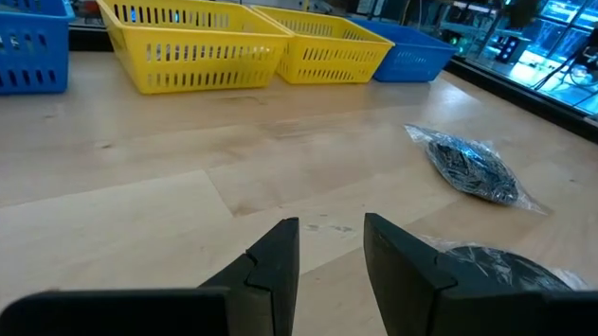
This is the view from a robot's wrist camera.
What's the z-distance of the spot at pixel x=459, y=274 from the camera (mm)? 63 mm
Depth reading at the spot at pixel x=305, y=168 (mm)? 230 mm
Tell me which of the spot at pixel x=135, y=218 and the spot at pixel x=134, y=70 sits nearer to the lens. the spot at pixel x=135, y=218
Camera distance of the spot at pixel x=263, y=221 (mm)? 181 mm
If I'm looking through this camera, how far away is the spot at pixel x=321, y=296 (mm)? 151 mm
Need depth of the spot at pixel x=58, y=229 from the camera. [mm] 149 mm
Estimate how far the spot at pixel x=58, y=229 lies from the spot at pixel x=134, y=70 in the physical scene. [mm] 152 mm
